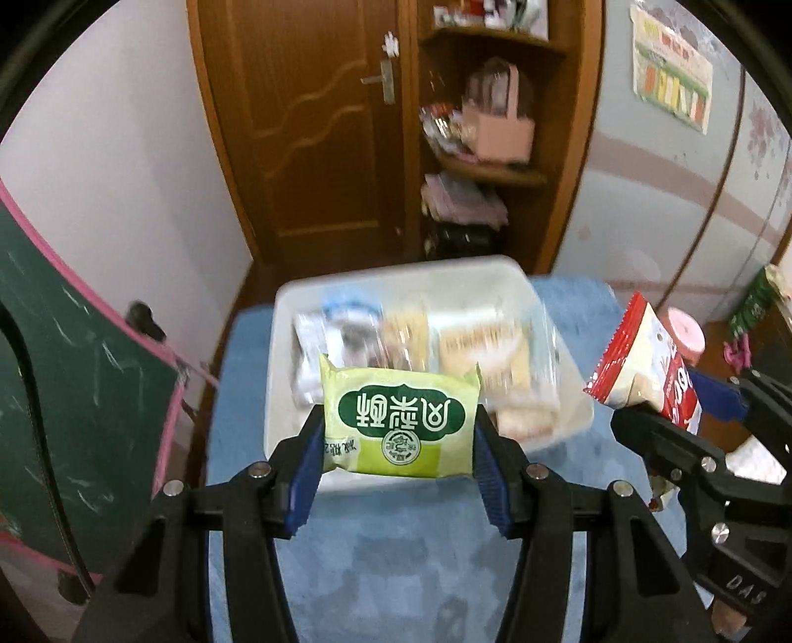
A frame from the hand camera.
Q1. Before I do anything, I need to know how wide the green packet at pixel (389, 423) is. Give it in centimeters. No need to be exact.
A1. 5 centimeters

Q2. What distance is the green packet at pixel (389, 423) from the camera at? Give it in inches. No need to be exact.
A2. 4 inches

